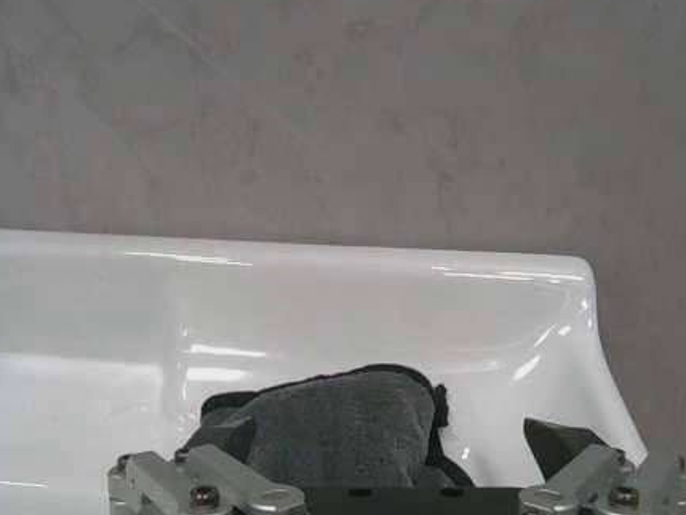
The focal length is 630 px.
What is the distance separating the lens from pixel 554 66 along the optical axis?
32.5cm

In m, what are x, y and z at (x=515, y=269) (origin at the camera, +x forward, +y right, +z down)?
(0.339, 0.094, 0.007)

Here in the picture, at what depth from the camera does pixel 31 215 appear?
0.382 m

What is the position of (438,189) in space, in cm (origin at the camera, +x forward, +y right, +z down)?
(35.9, 5.5, -3.9)

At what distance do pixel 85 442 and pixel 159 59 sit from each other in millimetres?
201

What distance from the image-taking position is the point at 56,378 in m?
0.347

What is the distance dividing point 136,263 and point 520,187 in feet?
0.723

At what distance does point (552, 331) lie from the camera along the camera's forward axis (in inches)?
12.47

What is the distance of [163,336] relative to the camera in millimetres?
355

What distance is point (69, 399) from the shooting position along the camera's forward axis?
0.333 m

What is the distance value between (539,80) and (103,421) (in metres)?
0.287

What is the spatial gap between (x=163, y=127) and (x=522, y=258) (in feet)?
0.696

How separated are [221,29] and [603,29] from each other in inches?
7.68

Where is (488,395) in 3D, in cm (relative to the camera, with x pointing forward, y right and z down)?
(31.3, 7.4, 7.1)

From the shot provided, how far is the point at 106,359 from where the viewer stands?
0.357 metres

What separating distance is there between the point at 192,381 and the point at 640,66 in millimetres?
287

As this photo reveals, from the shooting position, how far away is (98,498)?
28.2 cm

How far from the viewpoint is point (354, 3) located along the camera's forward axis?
322 mm
